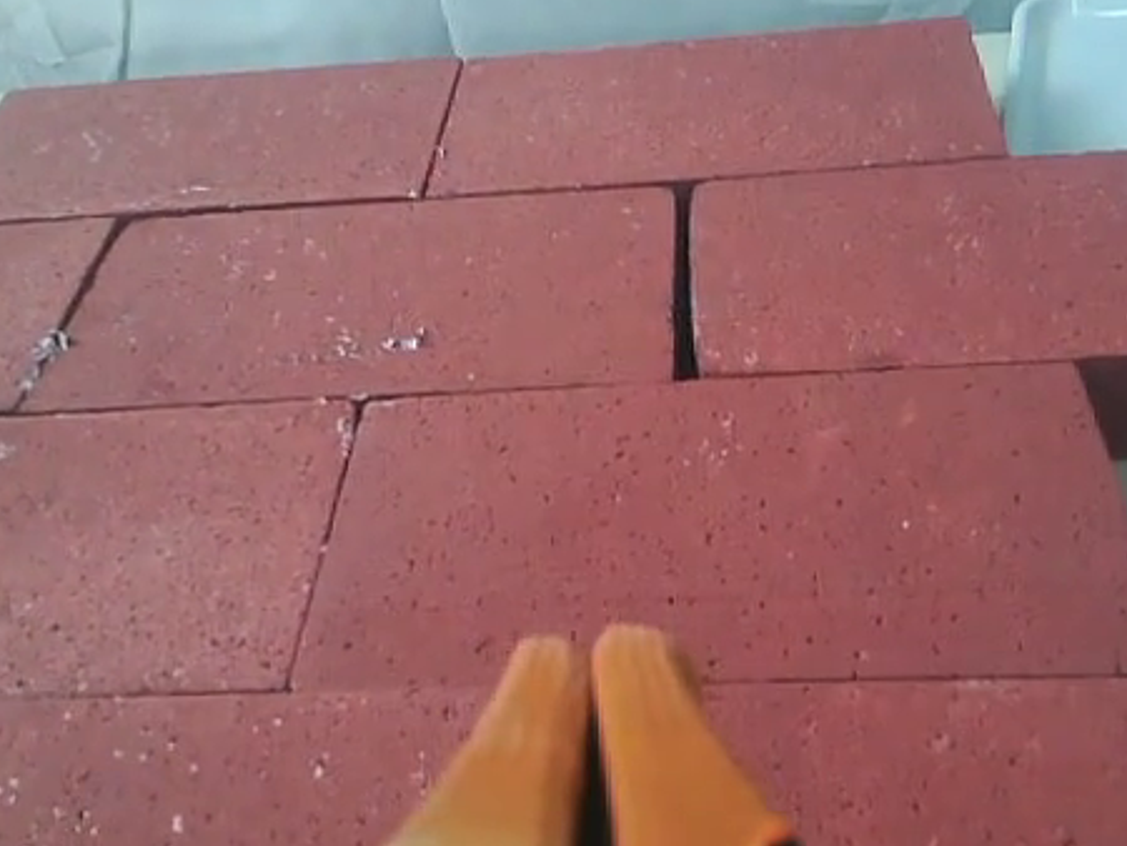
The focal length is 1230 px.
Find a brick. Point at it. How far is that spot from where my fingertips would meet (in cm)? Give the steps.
Where the fingertips would meet: pixel (596, 726), depth ≈ 12.0 cm
Brick: pixel (875, 93), depth ≈ 53.0 cm
Forward = object depth - fingertip depth = 53.0 - 12.0 = 41.0 cm
Right of the fingertips ≈ 11.8 cm
Down from the fingertips ≈ -16.3 cm
Straight-line distance = sqrt(forward^2 + right^2 + down^2) = sqrt(41.0^2 + 11.8^2 + (-16.3)^2) = 45.7 cm
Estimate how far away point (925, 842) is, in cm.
29.2
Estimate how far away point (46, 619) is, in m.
0.375
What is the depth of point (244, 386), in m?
0.443
